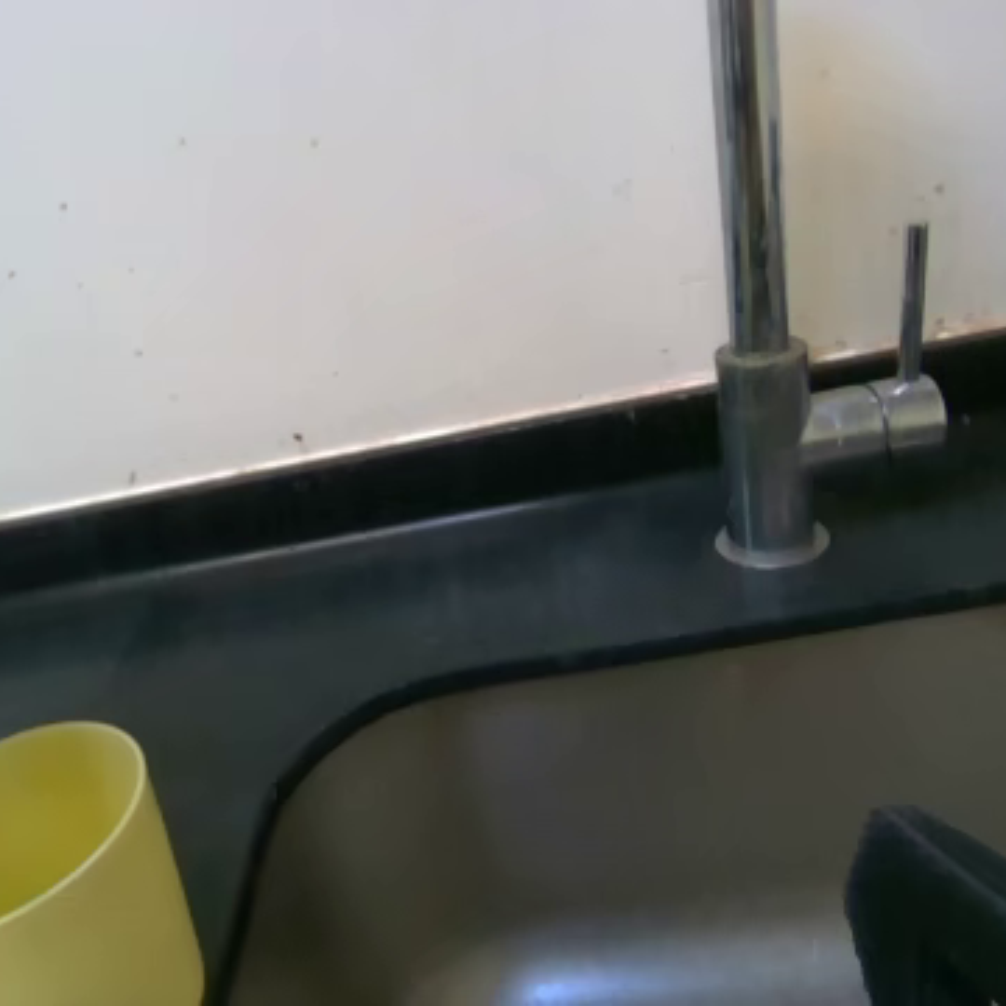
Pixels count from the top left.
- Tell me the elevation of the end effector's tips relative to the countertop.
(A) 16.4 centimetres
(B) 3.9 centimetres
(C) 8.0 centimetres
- A
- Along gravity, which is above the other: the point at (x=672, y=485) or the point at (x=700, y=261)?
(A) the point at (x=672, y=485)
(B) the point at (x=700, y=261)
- B
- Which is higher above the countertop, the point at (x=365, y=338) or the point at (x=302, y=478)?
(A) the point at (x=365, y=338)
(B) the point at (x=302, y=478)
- A
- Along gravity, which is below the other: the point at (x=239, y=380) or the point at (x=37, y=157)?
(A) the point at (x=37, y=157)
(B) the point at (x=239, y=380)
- B
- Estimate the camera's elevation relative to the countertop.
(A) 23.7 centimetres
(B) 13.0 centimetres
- A
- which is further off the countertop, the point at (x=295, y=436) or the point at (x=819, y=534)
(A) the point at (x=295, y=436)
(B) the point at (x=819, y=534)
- A
